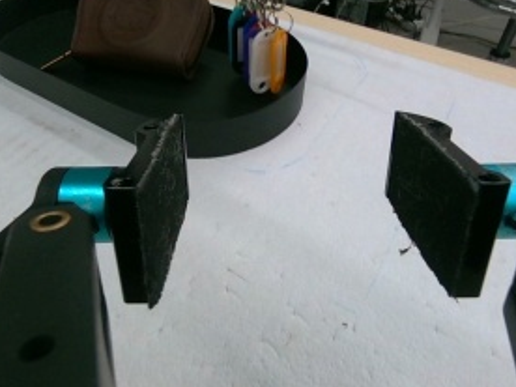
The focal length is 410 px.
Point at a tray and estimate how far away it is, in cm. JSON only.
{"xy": [234, 118], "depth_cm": 24.6}
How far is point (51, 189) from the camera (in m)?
0.085
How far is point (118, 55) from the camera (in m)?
0.317
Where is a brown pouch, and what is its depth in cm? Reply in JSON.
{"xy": [144, 23], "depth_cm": 31.5}
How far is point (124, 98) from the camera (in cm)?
30.9
